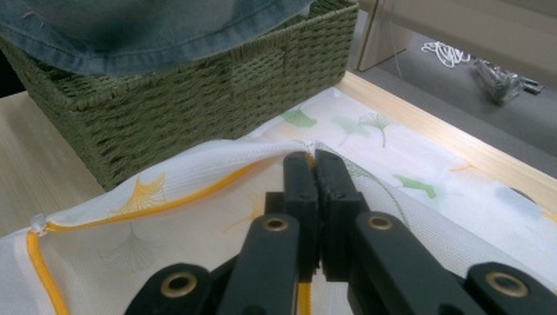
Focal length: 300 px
Could you estimate how far the basket at x=198, y=107 is from the camera?
29.9 centimetres
Depth reading at the spot at x=284, y=242?
6.5 centimetres
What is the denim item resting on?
Basket
What depth does the camera see the laundry bag at x=198, y=217 at?
29.3 centimetres
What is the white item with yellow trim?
a zippered mesh bag
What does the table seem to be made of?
It seems to be made of light-coloured wood.
Judging by depth only, is the spot at x=29, y=277 nearer to the viewer than the spot at x=514, y=115?
Yes
